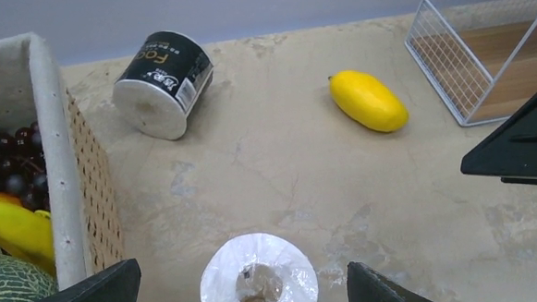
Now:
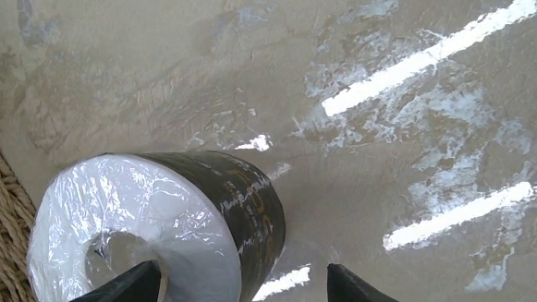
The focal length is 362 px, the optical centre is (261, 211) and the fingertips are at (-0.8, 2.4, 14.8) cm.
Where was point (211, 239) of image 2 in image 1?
[309, 274]
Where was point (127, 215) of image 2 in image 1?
[271, 254]
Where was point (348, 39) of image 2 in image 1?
[346, 236]
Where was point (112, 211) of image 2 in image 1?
[263, 253]
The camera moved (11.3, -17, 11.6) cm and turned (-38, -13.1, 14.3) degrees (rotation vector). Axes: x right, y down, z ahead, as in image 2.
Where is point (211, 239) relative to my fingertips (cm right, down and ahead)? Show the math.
Match in image 1: (309, 274)
Lens distortion: small
Without the rotation = (309, 274) rotated by (38, 13.1, -14.3) degrees = (395, -16)
Disparity in y = -16 - 239 = -255 px
Pixels from centre = -16 - 211 = -227 px
Depth = (focal length × move down - pixels from centre × move ahead) / disparity = (362 × (-17) - (-227) × 11.6) / (-255) = (-6154 - (-2633.2)) / (-255) = -3520.8 / (-255) = 13.8 cm
Right of the camera = (x - centre x) × depth / focal length = (211 - 261) × 13.8 / 362 = -1.9 cm
Down from the camera = (y - centre y) × depth / focal length = (239 - 211) × 13.8 / 362 = 1.1 cm
Offset = (right, down, depth) - fingertips = (-1.9, 1.1, 13.8) - (-0.8, 2.4, 14.8) = (-1.1, -1.3, -1.0) cm
Would closing now pinch that exact spot? maybe
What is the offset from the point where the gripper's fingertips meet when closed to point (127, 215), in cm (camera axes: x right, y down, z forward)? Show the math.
Match in image 1: (271, 254)
Lens distortion: small
Without the rotation = (271, 254) rotated by (38, 13.1, -14.3) degrees = (345, -28)
Disparity in y = -28 - 215 = -243 px
Pixels from centre = -28 - 211 = -239 px
Depth = (focal length × move down - pixels from centre × move ahead) / disparity = (362 × (-17) - (-239) × 11.6) / (-243) = (-6154 - (-2772.4)) / (-243) = -3381.6 / (-243) = 13.9 cm
Right of the camera = (x - centre x) × depth / focal length = (127 - 261) × 13.9 / 362 = -5.1 cm
Down from the camera = (y - centre y) × depth / focal length = (215 - 211) × 13.9 / 362 = 0.2 cm
Offset = (right, down, depth) - fingertips = (-5.1, 0.2, 13.9) - (-0.8, 2.4, 14.8) = (-4.3, -2.2, -0.9) cm
Would closing now pinch that exact spot? no
